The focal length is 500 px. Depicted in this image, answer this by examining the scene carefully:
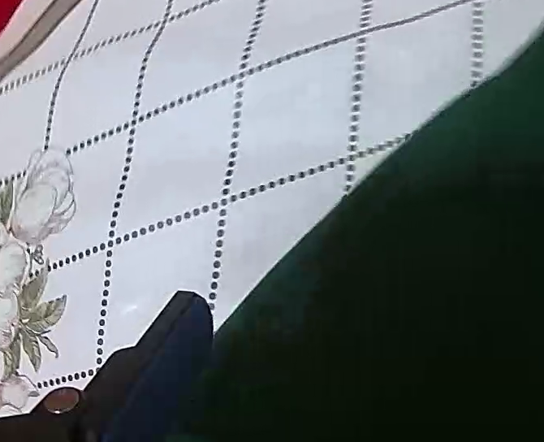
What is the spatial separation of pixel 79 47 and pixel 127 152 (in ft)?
0.263

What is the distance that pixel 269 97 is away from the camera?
0.255 metres

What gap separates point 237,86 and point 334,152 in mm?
65

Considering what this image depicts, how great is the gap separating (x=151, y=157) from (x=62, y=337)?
0.392ft

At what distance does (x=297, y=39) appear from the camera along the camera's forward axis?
25.2cm

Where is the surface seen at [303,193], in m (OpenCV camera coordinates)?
(0.015, -0.013, 0.242)

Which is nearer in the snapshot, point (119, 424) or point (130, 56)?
point (119, 424)

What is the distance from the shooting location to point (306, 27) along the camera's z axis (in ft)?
0.822

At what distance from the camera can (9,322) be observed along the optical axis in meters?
0.285

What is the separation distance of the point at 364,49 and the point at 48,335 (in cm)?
24.6

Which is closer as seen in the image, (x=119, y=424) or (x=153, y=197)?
(x=119, y=424)

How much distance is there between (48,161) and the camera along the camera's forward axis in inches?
11.13

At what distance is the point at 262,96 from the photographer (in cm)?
25.5

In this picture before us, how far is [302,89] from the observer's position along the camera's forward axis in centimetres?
25.0

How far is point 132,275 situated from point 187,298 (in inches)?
6.35

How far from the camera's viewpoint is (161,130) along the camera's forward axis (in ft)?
0.883

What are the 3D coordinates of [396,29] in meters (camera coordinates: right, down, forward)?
(0.062, -0.099, 0.237)

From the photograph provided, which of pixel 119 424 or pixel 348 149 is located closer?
pixel 119 424

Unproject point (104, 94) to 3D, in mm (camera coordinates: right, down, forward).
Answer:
(-104, -71, 280)

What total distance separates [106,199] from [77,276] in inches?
1.88

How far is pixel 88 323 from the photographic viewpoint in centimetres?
26.7
